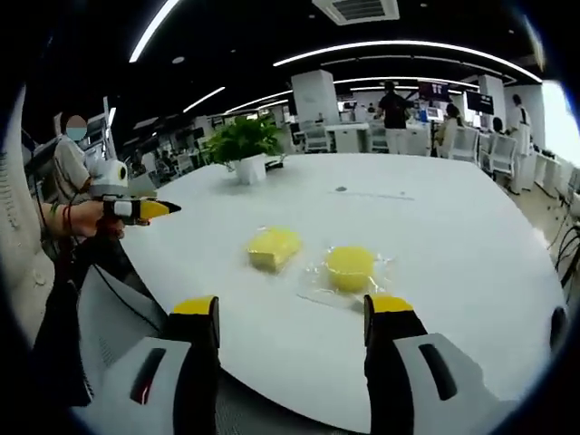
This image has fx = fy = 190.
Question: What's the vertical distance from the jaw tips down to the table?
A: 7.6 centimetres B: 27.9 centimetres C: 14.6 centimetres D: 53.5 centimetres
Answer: C: 14.6 centimetres

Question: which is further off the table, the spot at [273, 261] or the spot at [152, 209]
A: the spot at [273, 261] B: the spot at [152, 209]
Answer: B: the spot at [152, 209]

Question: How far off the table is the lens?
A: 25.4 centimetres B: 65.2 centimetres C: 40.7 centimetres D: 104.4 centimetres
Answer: A: 25.4 centimetres

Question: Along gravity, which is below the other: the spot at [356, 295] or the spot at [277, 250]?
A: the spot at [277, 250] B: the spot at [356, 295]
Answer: B: the spot at [356, 295]

